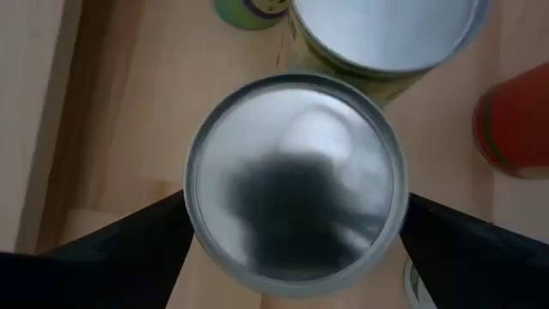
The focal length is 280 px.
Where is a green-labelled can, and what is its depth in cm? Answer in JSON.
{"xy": [250, 14], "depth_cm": 17.7}
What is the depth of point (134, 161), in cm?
18.5
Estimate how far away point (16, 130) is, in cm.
14.2
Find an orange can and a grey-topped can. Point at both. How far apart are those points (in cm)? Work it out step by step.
Orange can: pixel (511, 111), depth: about 15.4 cm
Grey-topped can: pixel (296, 184), depth: about 8.4 cm
Difference across the image: about 13.0 cm
Depth difference = 15.4 - 8.4 = 7.0 cm
Total distance = sqrt(difference across the image^2 + depth difference^2) = sqrt(13.0^2 + 7.0^2) = 14.8 cm
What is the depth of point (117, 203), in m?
0.181
